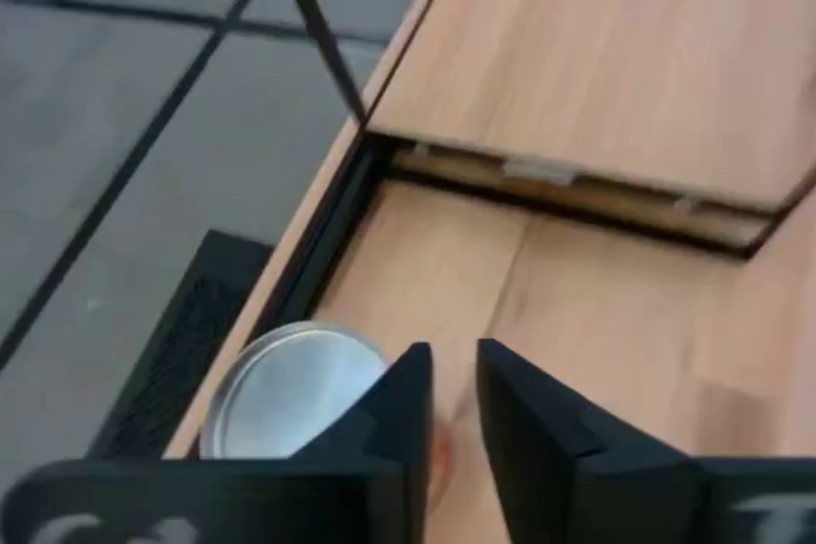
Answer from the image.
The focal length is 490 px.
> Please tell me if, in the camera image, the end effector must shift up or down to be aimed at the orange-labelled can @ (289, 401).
Down
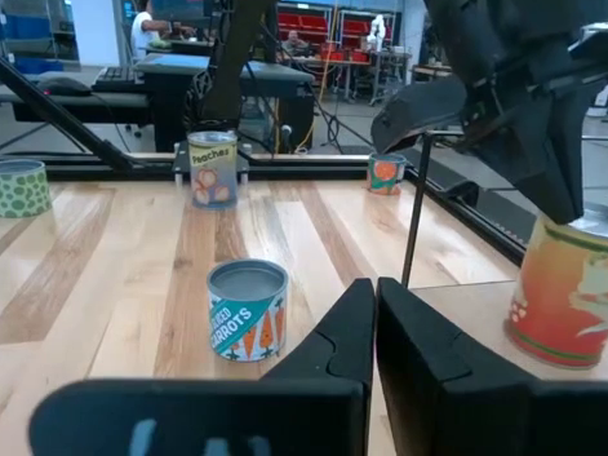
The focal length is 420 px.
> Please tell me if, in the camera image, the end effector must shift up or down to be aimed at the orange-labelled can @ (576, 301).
Down
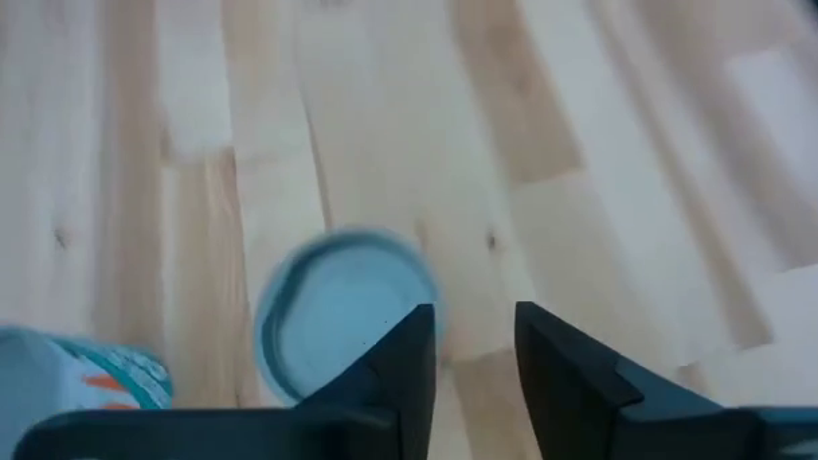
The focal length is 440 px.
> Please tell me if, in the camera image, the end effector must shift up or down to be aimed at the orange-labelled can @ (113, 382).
Down
